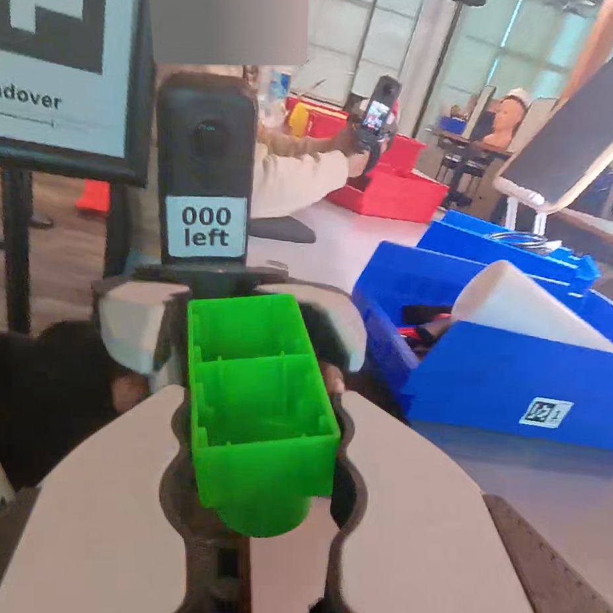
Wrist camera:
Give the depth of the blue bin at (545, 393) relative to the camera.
~48.9 centimeters
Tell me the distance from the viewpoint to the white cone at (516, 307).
~50.7 centimeters
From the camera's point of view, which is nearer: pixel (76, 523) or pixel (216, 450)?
pixel (76, 523)
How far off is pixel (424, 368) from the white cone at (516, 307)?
~11.3 centimeters
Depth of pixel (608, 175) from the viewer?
~536.3 centimeters
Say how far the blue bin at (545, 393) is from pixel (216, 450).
~45.0 centimeters
